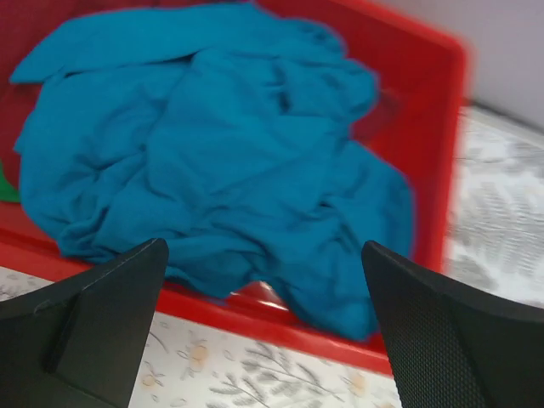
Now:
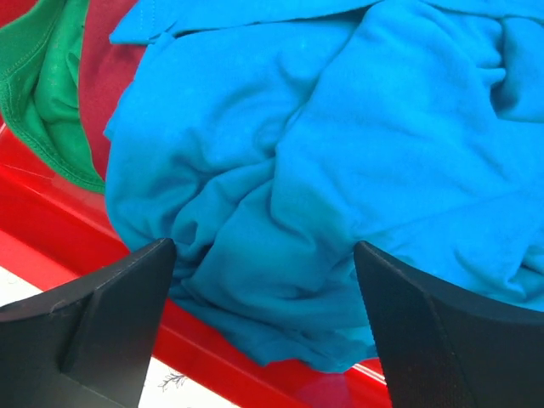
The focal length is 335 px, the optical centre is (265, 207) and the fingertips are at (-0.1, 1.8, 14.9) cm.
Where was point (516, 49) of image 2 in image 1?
[285, 75]
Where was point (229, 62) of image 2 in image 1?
[106, 91]
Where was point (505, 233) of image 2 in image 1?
[303, 183]
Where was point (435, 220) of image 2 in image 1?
[258, 179]
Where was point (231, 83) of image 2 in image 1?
[110, 105]
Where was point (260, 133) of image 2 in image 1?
[134, 136]
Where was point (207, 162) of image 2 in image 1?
[100, 158]
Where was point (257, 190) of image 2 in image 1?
[137, 173]
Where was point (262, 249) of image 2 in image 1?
[145, 209]
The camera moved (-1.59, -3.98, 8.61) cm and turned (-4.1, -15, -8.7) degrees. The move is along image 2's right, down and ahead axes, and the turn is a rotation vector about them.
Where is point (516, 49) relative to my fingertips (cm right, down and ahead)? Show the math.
In image 1: (285, 75)
Lens distortion: small
With the camera's turn undone = (285, 75) rotated by (4.1, 15, 8.7) degrees = (403, 49)
Parallax in x = 403 - 516 = -113 px
Pixels from centre = 403 - 265 = 138 px
Depth = (focal length * move right - pixels from centre * move ahead) / parallax = (335 * (-1.59) - 138 * 8.61) / (-113) = (-532.65 - 1188.18) / (-113) = -1720.83 / (-113) = 15.2 cm
Right of the camera: about 11.6 cm
Down from the camera: about -7.3 cm
From the fingertips = (right, down, depth) - fingertips = (11.6, -7.3, 15.2) - (-0.1, 1.8, 14.9) = (11.7, -9.1, 0.3) cm
Between the fingers? no
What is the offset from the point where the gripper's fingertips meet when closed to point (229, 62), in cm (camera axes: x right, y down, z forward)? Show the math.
In image 1: (106, 91)
Lens distortion: small
With the camera's turn undone = (106, 91) rotated by (4.1, 15, 8.7) degrees = (220, 58)
Parallax in x = 220 - 229 = -9 px, too small to triangulate
Estimated depth: about 15.2 cm
Right of the camera = (x - centre x) * depth / focal length = (229 - 265) * 15.2 / 335 = -1.6 cm
Down from the camera = (y - centre y) * depth / focal length = (62 - 207) * 15.2 / 335 = -6.6 cm
From the fingertips = (right, down, depth) - fingertips = (-1.6, -6.6, 15.2) - (-0.1, 1.8, 14.9) = (-1.5, -8.4, 0.3) cm
Between the fingers? no
